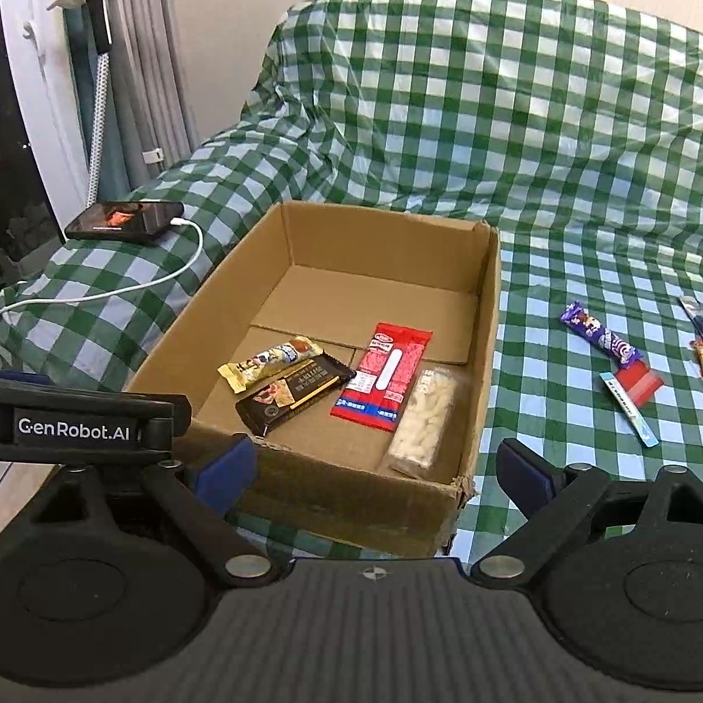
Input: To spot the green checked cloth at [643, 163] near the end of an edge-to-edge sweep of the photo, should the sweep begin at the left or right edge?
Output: left
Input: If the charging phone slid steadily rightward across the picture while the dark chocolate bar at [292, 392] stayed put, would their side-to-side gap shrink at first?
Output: yes
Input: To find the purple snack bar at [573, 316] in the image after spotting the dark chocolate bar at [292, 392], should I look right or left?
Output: right
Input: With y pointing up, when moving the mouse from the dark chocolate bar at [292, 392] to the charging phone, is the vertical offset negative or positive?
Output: positive
